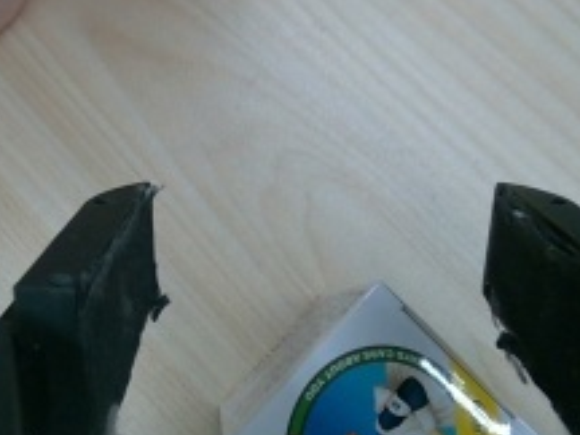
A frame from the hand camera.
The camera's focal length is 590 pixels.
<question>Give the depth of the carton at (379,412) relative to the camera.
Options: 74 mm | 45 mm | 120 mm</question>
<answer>120 mm</answer>
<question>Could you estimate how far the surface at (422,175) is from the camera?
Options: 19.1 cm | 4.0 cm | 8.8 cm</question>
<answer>19.1 cm</answer>
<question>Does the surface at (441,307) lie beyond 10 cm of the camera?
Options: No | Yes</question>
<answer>Yes</answer>
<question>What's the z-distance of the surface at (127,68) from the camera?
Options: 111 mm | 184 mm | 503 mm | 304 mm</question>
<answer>184 mm</answer>
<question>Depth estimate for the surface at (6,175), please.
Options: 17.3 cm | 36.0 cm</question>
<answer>17.3 cm</answer>
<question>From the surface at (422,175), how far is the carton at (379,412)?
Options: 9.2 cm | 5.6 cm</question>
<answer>9.2 cm</answer>
